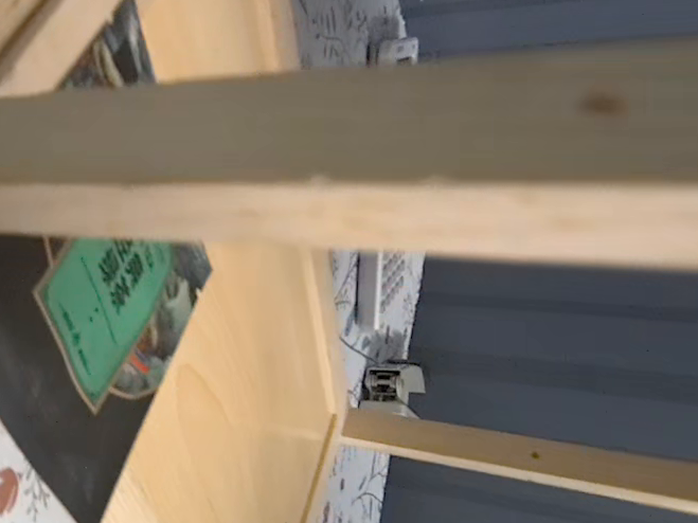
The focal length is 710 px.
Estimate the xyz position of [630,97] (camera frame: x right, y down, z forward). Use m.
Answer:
(0.023, -0.013, 0.079)

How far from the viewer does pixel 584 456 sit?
1.303 ft

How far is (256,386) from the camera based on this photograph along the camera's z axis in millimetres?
279

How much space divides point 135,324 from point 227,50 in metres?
0.096

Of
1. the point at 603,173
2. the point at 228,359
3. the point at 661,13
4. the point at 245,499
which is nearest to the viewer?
the point at 603,173

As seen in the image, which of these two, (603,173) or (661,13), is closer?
(603,173)

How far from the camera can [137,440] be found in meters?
0.185

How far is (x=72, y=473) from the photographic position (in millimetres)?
148

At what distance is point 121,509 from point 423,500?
61.6 centimetres

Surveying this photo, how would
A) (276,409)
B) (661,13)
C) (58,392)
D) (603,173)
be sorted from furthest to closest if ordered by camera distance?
(661,13)
(276,409)
(58,392)
(603,173)

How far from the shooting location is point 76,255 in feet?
0.476

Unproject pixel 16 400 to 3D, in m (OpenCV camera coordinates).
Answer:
(-0.064, 0.025, 0.130)

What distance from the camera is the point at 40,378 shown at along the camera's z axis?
0.137 m

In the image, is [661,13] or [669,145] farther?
[661,13]

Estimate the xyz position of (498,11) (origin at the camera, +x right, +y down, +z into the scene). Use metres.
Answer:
(0.091, -0.160, 0.607)

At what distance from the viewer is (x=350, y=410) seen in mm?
423

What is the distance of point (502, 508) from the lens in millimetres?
744

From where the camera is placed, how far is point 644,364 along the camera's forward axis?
772 mm

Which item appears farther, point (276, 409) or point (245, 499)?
point (276, 409)

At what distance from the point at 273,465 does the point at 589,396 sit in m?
0.518

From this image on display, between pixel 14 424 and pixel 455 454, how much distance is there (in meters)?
0.304

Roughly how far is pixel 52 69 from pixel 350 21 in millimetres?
314

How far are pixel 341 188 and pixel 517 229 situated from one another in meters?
0.016
